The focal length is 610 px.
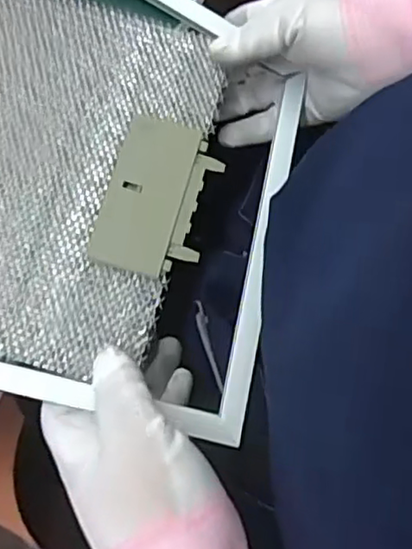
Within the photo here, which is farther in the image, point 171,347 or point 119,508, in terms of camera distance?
point 171,347

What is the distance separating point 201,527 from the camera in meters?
0.271

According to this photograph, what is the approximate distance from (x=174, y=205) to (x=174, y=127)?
0.045 meters

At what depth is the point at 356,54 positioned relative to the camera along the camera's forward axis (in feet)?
0.984

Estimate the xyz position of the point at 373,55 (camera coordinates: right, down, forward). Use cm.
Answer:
(8.6, -11.3, 29.9)

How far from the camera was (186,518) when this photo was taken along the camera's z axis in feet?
0.880

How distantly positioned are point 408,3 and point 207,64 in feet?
0.378

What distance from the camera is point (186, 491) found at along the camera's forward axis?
272 mm

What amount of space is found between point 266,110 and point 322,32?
3.54 inches

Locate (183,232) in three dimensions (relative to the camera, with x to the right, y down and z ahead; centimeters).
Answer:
(-1.2, -2.5, 33.3)

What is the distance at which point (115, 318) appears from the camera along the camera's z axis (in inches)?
12.95

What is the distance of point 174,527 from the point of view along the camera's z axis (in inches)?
10.53

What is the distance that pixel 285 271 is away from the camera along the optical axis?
12.01 inches

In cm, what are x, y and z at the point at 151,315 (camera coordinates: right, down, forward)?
(-2.8, 1.8, 33.0)

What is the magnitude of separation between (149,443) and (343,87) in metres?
0.202

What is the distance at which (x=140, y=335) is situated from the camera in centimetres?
32.8

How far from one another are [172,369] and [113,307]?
0.166 feet

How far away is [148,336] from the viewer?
0.328 metres

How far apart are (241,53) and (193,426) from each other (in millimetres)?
195
